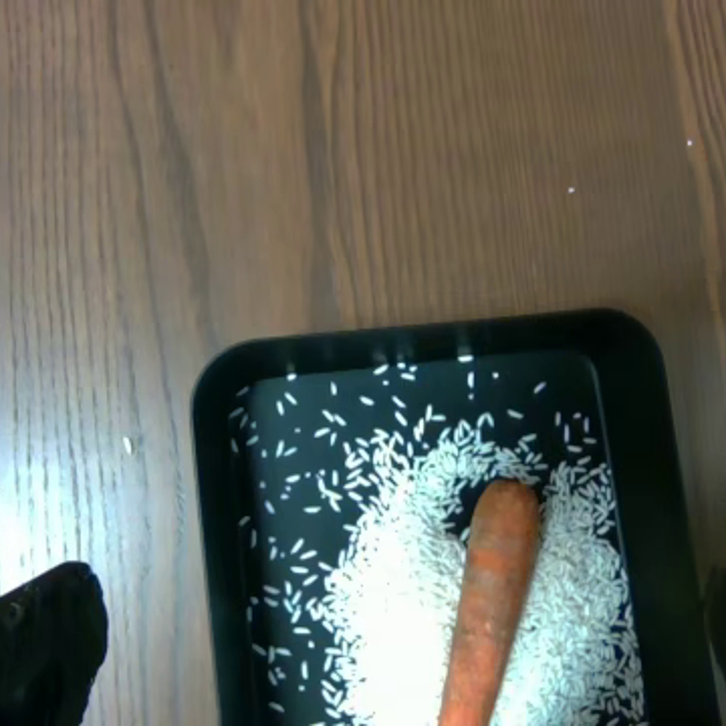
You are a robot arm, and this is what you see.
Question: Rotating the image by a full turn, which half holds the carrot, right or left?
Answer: Right.

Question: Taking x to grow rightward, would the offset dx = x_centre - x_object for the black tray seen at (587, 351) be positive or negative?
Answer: Negative.

